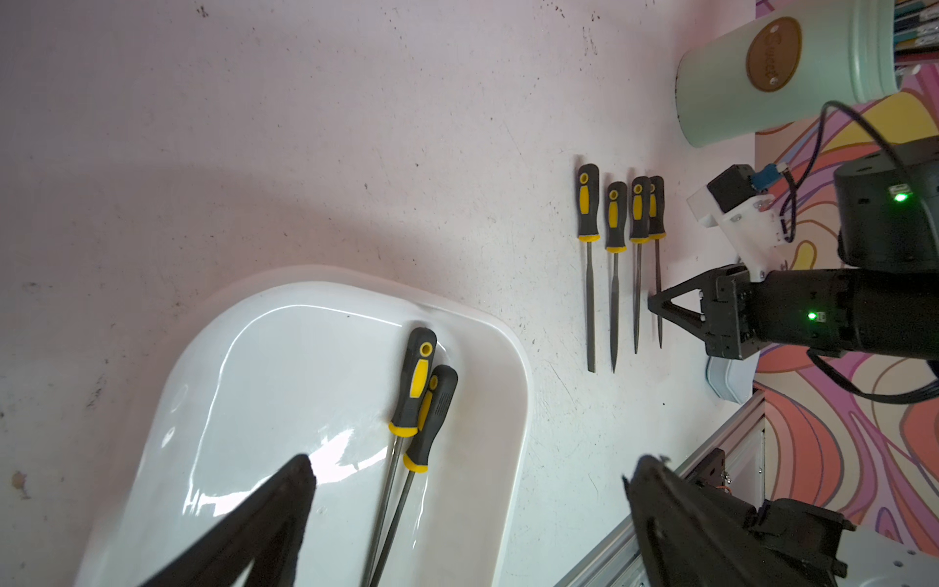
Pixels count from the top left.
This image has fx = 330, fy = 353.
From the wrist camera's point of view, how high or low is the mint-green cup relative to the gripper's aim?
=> 13.1 cm up.
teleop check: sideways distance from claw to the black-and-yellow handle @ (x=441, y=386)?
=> Probably 1.8 cm to the left.
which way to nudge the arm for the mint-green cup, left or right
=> Right!
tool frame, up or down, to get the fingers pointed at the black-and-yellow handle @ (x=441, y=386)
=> The gripper should go down.
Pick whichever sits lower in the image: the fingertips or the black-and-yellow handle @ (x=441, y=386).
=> In the image, the fingertips appear lower than the black-and-yellow handle @ (x=441, y=386).
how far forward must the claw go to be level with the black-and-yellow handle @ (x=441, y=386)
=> 9.2 cm more.
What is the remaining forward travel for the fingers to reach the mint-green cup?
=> Roughly 28.1 cm.
